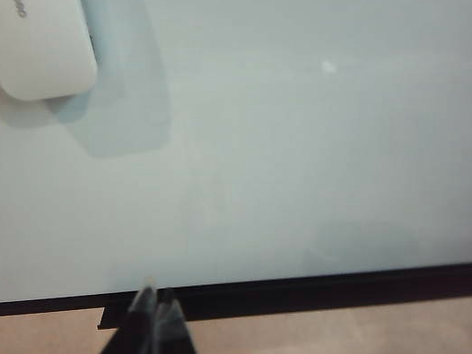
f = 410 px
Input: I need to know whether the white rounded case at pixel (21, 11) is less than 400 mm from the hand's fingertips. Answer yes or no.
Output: Yes.
